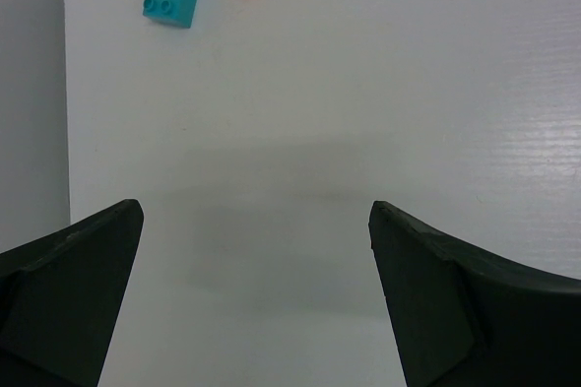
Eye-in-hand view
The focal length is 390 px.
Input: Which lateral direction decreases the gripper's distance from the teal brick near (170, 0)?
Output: Left
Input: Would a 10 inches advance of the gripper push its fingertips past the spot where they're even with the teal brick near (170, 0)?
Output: Yes
